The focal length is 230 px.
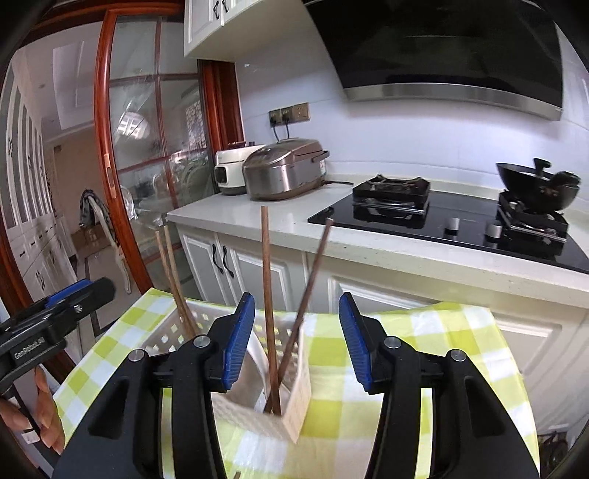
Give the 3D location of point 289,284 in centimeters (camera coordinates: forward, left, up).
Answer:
(64.9, 2.0, -11.7)

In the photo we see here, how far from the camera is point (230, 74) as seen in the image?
1074mm

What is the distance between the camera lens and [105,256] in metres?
2.908

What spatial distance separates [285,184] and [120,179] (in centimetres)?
83.6

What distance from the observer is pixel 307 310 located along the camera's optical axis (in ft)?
2.091

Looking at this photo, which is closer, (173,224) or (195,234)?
(195,234)

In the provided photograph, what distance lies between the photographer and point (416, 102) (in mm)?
671

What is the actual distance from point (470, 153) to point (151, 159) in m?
1.480

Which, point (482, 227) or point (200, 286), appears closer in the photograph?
point (482, 227)

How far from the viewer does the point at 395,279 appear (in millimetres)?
424

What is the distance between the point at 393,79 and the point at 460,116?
294mm

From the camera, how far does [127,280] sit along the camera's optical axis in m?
1.780

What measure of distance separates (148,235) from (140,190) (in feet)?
0.812

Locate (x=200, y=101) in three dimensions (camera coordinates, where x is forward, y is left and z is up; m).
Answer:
(1.119, 0.595, 0.879)

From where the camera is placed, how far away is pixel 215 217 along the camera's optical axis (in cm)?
73.8

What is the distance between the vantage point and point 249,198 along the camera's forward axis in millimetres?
952

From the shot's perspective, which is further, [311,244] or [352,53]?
[352,53]

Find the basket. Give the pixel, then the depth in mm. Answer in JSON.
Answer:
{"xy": [295, 391], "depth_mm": 163}
